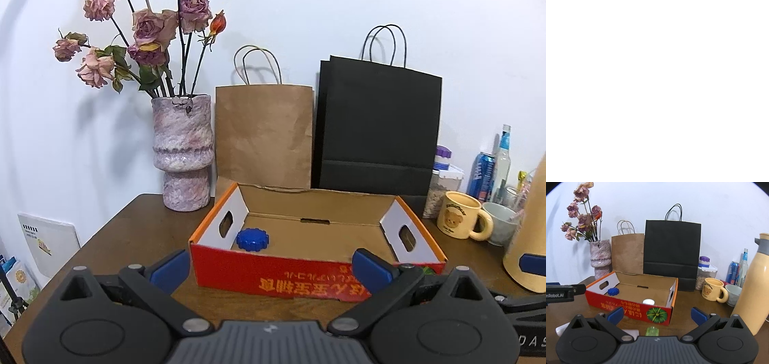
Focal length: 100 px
Between point (x=611, y=255) and point (x=601, y=287), which is at greater depth?
Answer: point (x=611, y=255)
which one is more distant point (x=740, y=333) or the dark wooden table located at (x=685, y=300)
Answer: the dark wooden table located at (x=685, y=300)
Say which is nearer to the lens: point (x=661, y=353) or point (x=711, y=278).
Answer: point (x=661, y=353)
camera to point (x=700, y=223) distance pls
Answer in metres.
Answer: ~0.47m
What distance separates point (x=628, y=266) from the dark wooden table located at (x=685, y=300) (metres)?
Answer: ~0.34m
how far away is point (x=628, y=266) from the camera in this shot
Answer in metres.
Answer: ~0.54m
Not the pixel distance, the real one: how far is point (x=661, y=353) from point (x=601, y=287) (metres)?
Answer: ~0.46m
